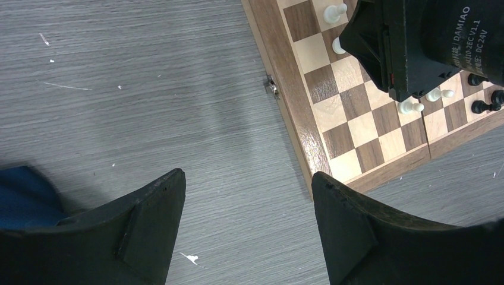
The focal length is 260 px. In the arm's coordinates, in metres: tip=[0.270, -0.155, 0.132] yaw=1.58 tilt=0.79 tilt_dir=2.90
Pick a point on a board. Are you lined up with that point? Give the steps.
Board: at (362, 142)
Going straight down, the gripper lands at: (221, 148)
Gap right in the picture: about 0.147 m
Gap up in the picture: about 0.005 m
Picture right, in the arm's axes = (cos(yaw), sin(yaw)) = (cos(1.58), sin(1.58)) = (-0.009, 1.000)
Picture up, in the arm's axes = (-sin(yaw), cos(yaw)) = (-1.000, -0.009)
Move = gap right * picture right + gap up * picture up = 0.147 * (-0.009, 1.000) + 0.005 * (-1.000, -0.009) = (-0.006, 0.147) m
Target = tip + move = (0.270, -0.155) + (-0.006, 0.147) = (0.264, -0.008) m
Length of the move = sqrt((-0.006)^2 + 0.147^2) = 0.147 m
Lined up (within 0.02 m)? 0.147 >= 0.02, so no
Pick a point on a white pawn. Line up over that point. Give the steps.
White pawn: at (410, 106)
Going straight down, the gripper lands at: (221, 148)
Gap right in the picture: about 0.192 m
Gap up in the picture: about 0.042 m
Picture right, in the arm's axes = (cos(yaw), sin(yaw)) = (cos(1.58), sin(1.58)) = (-0.009, 1.000)
Picture up, in the arm's axes = (-sin(yaw), cos(yaw)) = (-1.000, -0.009)
Move = gap right * picture right + gap up * picture up = 0.192 * (-0.009, 1.000) + 0.042 * (-1.000, -0.009) = (-0.044, 0.192) m
Target = tip + move = (0.270, -0.155) + (-0.044, 0.192) = (0.226, 0.037) m
Length of the move = sqrt((-0.044)^2 + 0.192^2) = 0.197 m
Lined up before moving (within 0.02 m)? 0.197 >= 0.02, so no
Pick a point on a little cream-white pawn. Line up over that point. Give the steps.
Little cream-white pawn: at (447, 92)
Going straight down, the gripper lands at: (221, 148)
Gap right in the picture: about 0.224 m
Gap up in the picture: about 0.057 m
Picture right, in the arm's axes = (cos(yaw), sin(yaw)) = (cos(1.58), sin(1.58)) = (-0.009, 1.000)
Picture up, in the arm's axes = (-sin(yaw), cos(yaw)) = (-1.000, -0.009)
Move = gap right * picture right + gap up * picture up = 0.224 * (-0.009, 1.000) + 0.057 * (-1.000, -0.009) = (-0.059, 0.223) m
Target = tip + move = (0.270, -0.155) + (-0.059, 0.223) = (0.211, 0.068) m
Length of the move = sqrt((-0.059)^2 + 0.223^2) = 0.231 m
Lined up before moving (within 0.02 m)? 0.231 >= 0.02, so no
